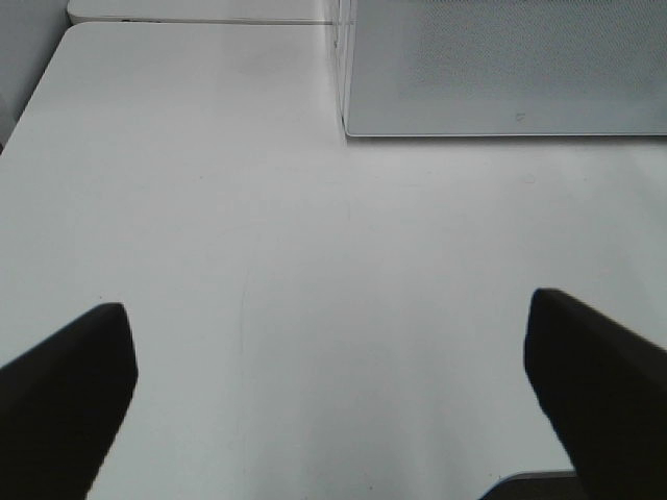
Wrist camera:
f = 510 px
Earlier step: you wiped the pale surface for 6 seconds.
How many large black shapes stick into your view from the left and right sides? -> Two
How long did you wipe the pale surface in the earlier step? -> 6 seconds
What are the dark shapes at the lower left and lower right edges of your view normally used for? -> They look like your gripper's fingers, which are used for grasping and holding objects.
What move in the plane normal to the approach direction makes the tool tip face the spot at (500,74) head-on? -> right 6.4 inches; up 1.4 inches
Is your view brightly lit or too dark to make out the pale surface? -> Brightly lit
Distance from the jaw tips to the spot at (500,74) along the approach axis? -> 15.5 inches
